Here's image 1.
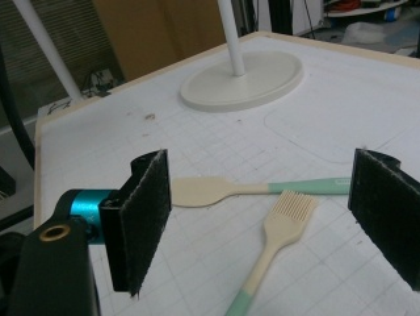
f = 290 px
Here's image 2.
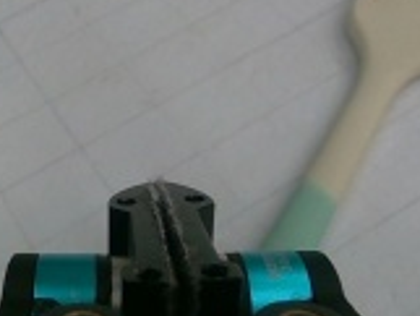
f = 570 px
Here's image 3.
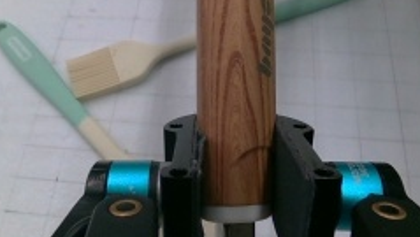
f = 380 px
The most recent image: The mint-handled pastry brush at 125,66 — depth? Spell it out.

two hundred thirty-three millimetres

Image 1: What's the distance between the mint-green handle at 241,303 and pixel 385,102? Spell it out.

two hundred eighty-nine millimetres

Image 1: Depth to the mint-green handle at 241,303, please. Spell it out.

one hundred eighty-five millimetres

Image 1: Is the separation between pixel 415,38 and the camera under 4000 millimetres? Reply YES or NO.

YES

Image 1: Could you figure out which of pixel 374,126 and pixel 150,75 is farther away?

pixel 150,75

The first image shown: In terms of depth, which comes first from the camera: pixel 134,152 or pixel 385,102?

pixel 385,102

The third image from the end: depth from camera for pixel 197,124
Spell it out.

four hundred one millimetres

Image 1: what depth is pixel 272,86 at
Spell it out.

four hundred eleven millimetres

